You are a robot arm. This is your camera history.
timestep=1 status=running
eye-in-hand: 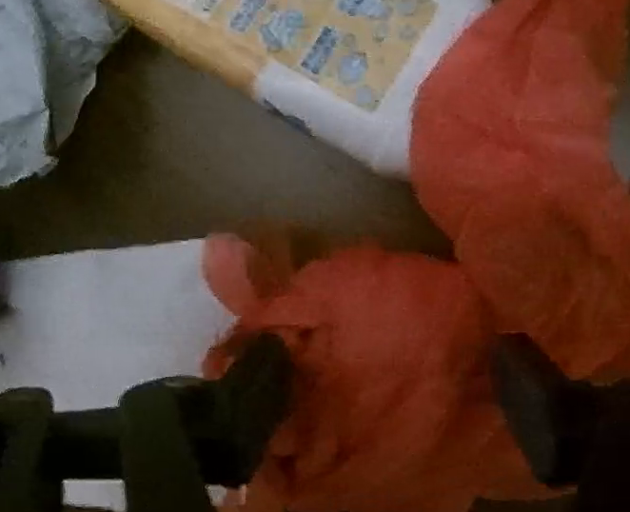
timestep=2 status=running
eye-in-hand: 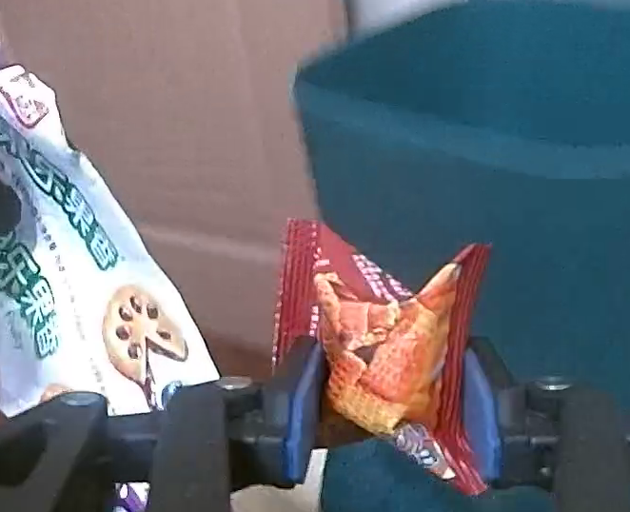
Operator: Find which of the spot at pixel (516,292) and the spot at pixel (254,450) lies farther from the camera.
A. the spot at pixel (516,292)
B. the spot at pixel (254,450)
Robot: A
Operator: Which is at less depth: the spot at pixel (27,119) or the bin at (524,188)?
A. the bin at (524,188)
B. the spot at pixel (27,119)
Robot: B
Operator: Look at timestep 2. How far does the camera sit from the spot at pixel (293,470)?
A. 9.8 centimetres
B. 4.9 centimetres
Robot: A
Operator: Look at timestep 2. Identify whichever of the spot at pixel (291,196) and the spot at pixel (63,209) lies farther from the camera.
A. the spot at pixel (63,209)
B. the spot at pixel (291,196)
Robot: B
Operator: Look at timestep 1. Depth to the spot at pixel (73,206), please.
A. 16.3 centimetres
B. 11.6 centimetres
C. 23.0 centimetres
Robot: C
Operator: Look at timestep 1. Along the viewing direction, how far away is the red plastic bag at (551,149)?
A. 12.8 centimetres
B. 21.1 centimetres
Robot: A
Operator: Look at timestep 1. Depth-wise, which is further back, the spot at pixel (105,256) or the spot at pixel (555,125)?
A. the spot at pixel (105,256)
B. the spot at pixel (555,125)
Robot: A
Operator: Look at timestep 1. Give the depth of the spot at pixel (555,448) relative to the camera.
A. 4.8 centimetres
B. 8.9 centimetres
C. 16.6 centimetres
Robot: B
